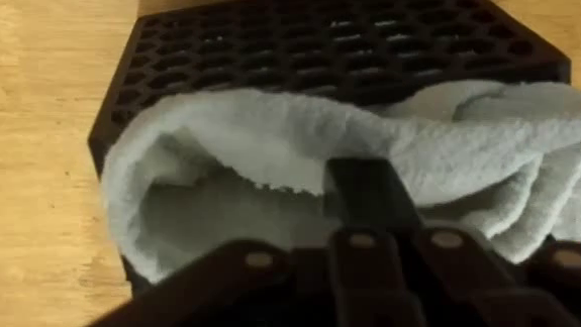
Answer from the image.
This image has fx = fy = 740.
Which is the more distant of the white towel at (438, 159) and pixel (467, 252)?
The white towel at (438, 159)
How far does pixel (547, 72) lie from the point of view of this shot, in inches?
Roughly 8.1 inches
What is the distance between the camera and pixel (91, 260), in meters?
Roughly 0.380 meters
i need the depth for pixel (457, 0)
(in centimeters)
Roughly 26.9 centimeters
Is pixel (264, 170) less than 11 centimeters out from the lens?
No
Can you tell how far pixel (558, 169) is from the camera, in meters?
Roughly 0.179 meters
